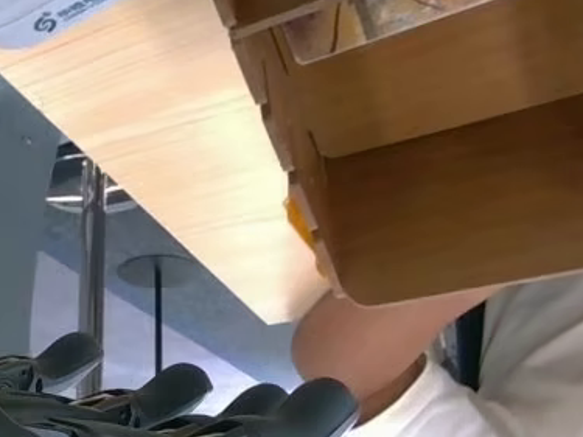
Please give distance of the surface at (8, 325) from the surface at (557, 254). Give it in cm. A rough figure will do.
I'd say 122 centimetres.

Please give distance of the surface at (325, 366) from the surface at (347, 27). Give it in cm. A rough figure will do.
I'd say 45 centimetres.

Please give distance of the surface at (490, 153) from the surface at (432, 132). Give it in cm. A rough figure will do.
I'd say 2 centimetres.

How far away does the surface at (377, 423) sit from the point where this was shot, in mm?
634 millimetres from the camera.

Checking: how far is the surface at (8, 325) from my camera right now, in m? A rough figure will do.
The camera is 1.26 metres from the surface at (8, 325).

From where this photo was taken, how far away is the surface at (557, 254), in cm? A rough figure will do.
Close to 24 centimetres.

